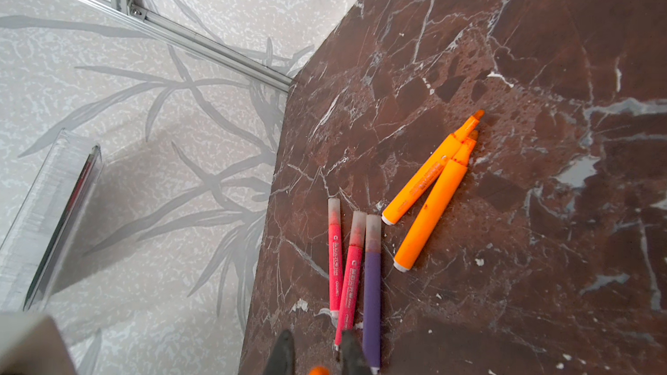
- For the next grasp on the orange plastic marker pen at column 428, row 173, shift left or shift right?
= right
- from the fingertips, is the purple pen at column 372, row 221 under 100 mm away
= no
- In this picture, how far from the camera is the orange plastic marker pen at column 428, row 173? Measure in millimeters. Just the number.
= 257
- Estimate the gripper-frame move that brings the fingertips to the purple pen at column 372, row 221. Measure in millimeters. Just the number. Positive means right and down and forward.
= [65, 93, 192]
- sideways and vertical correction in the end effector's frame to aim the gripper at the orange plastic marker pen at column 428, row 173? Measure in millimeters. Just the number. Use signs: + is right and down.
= [102, 28]
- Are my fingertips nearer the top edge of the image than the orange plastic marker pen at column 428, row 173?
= no
